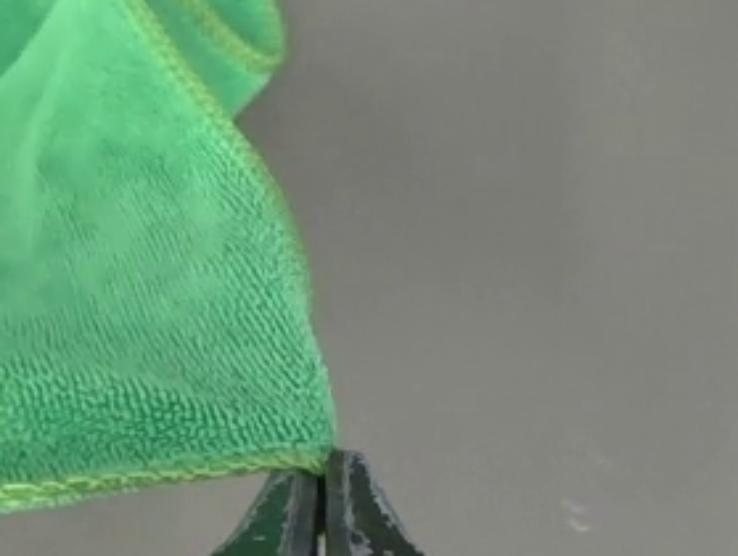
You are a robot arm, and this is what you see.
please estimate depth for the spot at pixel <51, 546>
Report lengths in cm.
roughly 26.6 centimetres
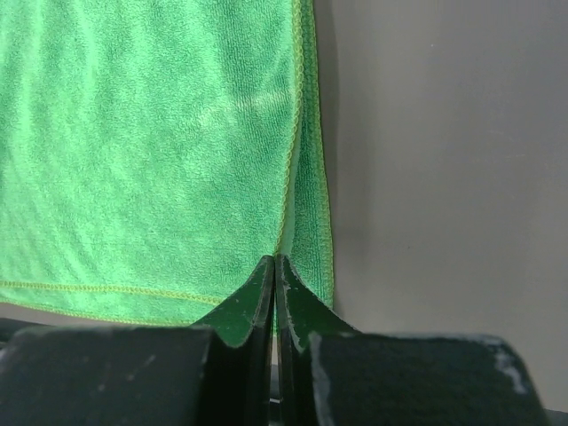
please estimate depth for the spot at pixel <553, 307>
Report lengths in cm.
roughly 14.7 centimetres
